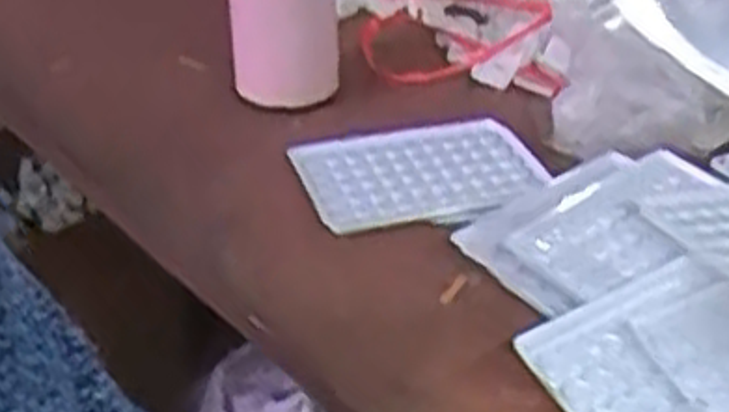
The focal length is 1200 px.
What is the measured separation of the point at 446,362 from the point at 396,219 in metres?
0.111

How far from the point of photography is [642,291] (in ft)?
1.714

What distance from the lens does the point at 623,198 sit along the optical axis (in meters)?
0.603

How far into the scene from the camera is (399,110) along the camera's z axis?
0.765 m

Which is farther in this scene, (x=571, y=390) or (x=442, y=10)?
(x=442, y=10)

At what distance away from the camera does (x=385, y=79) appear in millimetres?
795

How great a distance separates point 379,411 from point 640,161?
23.1cm

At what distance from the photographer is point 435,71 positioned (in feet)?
2.614

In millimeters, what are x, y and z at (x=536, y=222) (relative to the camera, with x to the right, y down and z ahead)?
(83, 8, 576)

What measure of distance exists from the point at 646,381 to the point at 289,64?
338mm

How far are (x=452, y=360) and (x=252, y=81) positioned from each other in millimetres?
277

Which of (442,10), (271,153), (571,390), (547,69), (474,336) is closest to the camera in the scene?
(571,390)

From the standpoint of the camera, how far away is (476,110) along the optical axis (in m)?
0.748

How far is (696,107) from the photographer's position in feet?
2.178

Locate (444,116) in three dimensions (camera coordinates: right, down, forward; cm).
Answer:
(5.0, -5.6, 75.1)

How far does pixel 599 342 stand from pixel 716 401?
0.053 m

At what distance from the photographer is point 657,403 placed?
1.577 ft

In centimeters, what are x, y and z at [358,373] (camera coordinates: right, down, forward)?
(-0.2, 7.3, 52.5)

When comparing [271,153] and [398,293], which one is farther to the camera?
[271,153]

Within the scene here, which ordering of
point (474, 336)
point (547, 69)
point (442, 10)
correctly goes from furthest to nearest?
point (442, 10) > point (547, 69) > point (474, 336)

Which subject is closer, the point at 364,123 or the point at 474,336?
the point at 474,336

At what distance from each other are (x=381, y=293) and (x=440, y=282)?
0.031 m

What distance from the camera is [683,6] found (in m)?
0.737
